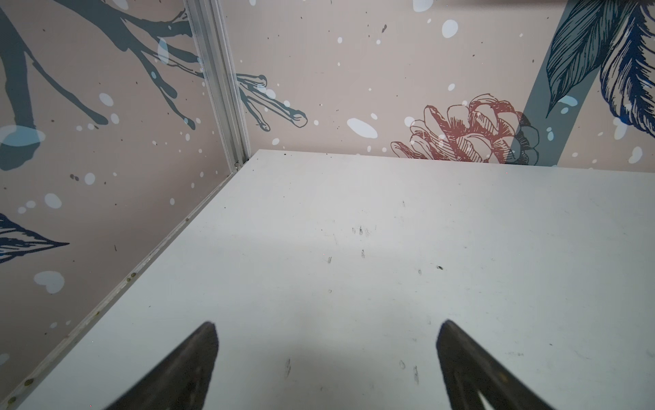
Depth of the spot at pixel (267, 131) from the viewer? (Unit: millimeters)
I'd say 499mm.
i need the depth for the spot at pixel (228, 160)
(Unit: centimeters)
I'd estimate 50.8cm.
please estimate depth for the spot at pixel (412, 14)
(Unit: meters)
The depth is 0.362m.
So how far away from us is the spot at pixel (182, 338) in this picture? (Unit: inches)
Depth: 7.8in.
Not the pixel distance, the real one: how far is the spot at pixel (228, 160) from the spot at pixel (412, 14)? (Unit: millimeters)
Close to 426mm.
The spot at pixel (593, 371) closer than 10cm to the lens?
no
